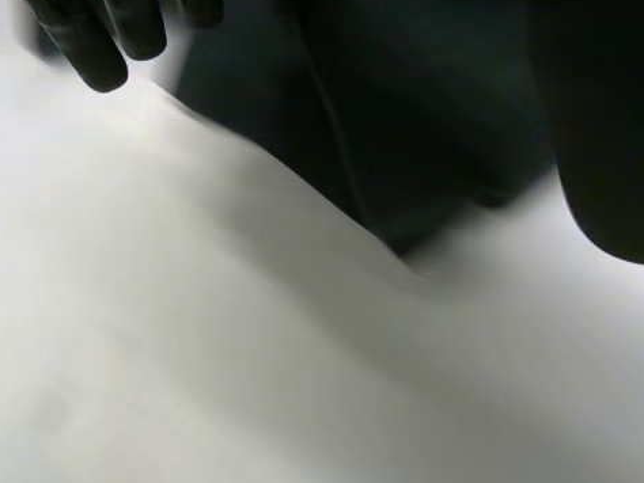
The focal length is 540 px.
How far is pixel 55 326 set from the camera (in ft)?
0.932

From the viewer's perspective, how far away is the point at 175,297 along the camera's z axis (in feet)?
0.842

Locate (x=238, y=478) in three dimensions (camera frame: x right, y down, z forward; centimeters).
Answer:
(-3.5, 9.8, 22.5)

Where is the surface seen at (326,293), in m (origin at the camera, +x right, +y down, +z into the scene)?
(0.002, 0.023, 0.235)

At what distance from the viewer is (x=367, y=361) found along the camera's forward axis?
221 millimetres

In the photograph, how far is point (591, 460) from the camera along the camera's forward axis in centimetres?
19.2

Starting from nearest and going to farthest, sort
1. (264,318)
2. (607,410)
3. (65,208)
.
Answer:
(607,410)
(264,318)
(65,208)

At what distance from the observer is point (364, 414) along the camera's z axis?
21.6cm

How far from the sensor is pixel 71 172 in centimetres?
31.3

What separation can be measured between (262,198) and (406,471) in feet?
0.436

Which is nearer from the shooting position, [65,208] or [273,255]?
[273,255]

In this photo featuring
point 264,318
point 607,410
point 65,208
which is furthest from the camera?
point 65,208

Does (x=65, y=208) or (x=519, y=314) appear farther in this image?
(x=65, y=208)

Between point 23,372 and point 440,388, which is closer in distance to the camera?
point 440,388

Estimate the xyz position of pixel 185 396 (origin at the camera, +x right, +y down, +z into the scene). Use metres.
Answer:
(-0.062, 0.070, 0.242)

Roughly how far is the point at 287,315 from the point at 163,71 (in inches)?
6.57

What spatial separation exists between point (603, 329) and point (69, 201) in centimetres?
27.9

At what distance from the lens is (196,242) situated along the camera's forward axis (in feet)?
0.854

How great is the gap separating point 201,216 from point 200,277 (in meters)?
0.031

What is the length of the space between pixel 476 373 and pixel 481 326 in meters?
0.018

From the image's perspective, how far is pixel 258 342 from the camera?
0.777 ft

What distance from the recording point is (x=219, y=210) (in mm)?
261

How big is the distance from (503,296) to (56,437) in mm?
224
